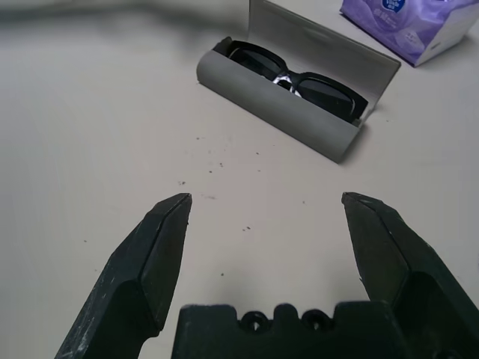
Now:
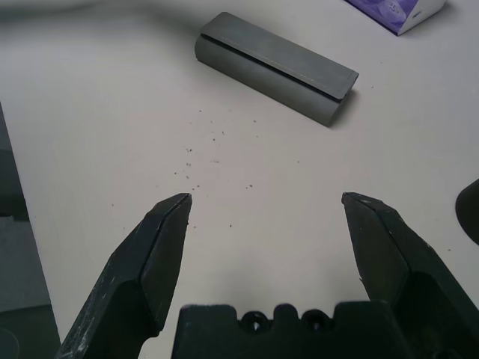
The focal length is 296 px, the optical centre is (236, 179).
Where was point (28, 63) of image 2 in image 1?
[15, 75]
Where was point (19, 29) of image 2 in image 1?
[12, 40]
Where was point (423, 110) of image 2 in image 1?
[444, 148]
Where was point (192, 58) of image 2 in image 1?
[194, 80]
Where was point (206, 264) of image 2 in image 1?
hidden
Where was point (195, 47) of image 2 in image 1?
[197, 69]
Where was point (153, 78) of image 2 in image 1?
[150, 99]
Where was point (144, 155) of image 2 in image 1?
[131, 184]
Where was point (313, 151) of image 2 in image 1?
[322, 189]
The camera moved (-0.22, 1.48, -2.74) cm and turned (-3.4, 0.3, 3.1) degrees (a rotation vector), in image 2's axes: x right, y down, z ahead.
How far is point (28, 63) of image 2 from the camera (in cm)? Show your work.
Same point in image 1: (15, 75)
Lens distortion: small
With the camera's turn undone = (15, 75) rotated by (3.4, -0.3, -3.1) degrees = (2, 67)
Parallax in x = 2 - 28 = -26 px
Pixels from centre = 2 - 236 = -234 px
Depth = (focal length * move right - pixels from centre * move ahead) / parallax = (296 * (-0.22) - (-234) * (-2.74)) / (-26) = (-65.12 - 641.16) / (-26) = -706.28 / (-26) = 27.2 cm
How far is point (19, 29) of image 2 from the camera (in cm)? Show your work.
Same point in image 1: (12, 40)
Lens distortion: small
With the camera's turn undone = (12, 40) rotated by (3.4, -0.3, -3.1) degrees = (-5, 30)
Parallax in x = -5 - 19 = -24 px
Pixels from centre = -5 - 236 = -241 px
Depth = (focal length * move right - pixels from centre * move ahead) / parallax = (296 * (-0.22) - (-241) * (-2.74)) / (-24) = (-65.12 - 660.34) / (-24) = -725.46 / (-24) = 30.2 cm
